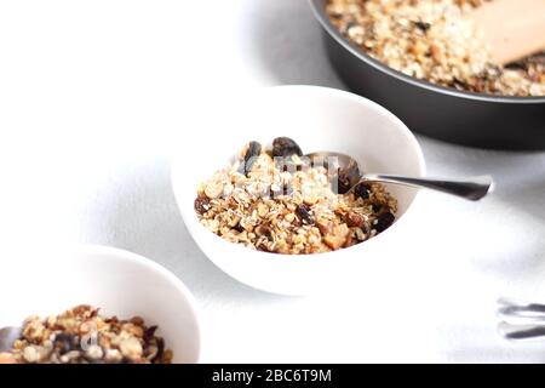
The picture puts the white ceramic bowl at [313, 135] at a depth of seventy-five centimetres.
The metal spoon at [429, 183] is at a depth of sixty-seven centimetres.
From the viewpoint of this photo, point [429, 204] is seventy-four centimetres away.
